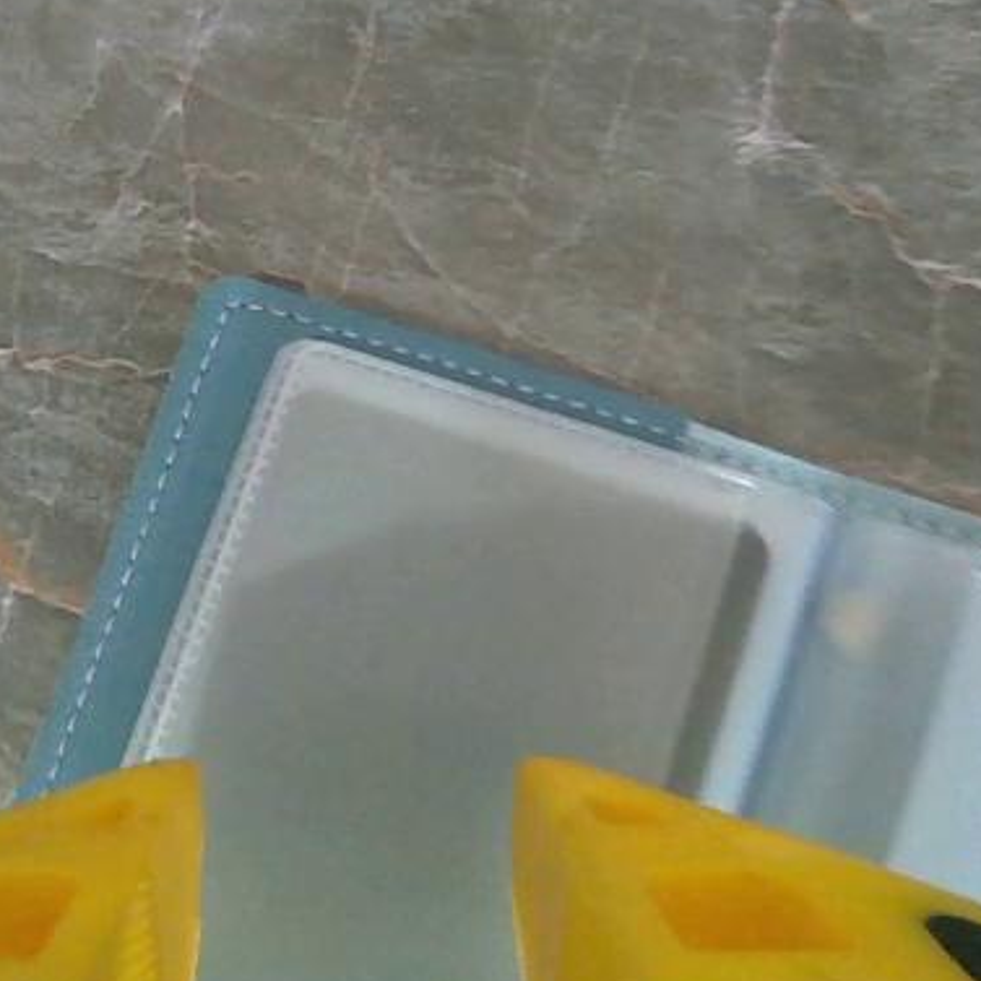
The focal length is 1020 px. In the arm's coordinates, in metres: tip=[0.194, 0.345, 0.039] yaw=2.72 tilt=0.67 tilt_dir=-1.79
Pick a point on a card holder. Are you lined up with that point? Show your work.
Card holder: pixel (451, 591)
Spot straight below the gripper: (389, 778)
Error right in the image ≈ 0.007 m
Error up in the image ≈ 0.021 m
Image right, in the arm's axes = (cos(yaw), sin(yaw)) = (cos(2.72), sin(2.72)) = (-0.912, 0.409)
Image up, in the arm's axes = (-sin(yaw), cos(yaw)) = (-0.409, -0.912)
Move = error right × image right + error up × image up = 0.007 × (-0.912, 0.409) + 0.021 × (-0.409, -0.912) = (-0.015, -0.016) m
New position = tip + move = (0.194, 0.345) + (-0.015, -0.016) = (0.179, 0.329) m
Distance to move = √((-0.015)² + (-0.016)²) = 0.022 m
Lined up (within 0.02 m)? 0.022 ≥ 0.02, so no
